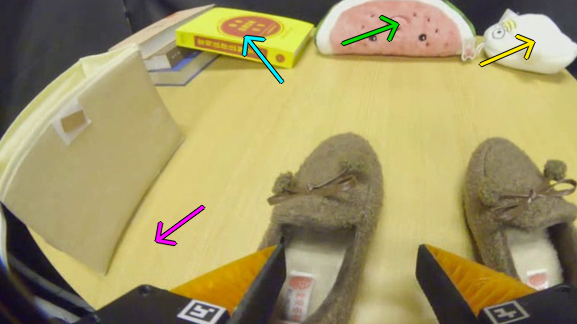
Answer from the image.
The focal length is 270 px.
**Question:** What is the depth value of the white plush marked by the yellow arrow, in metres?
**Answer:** ~0.269 meters

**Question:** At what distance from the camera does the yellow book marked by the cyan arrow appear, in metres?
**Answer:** ~0.480 meters

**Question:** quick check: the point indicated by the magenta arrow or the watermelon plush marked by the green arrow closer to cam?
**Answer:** the point indicated by the magenta arrow

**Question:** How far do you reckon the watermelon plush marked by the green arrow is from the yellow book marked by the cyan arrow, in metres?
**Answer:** ~0.292 meters

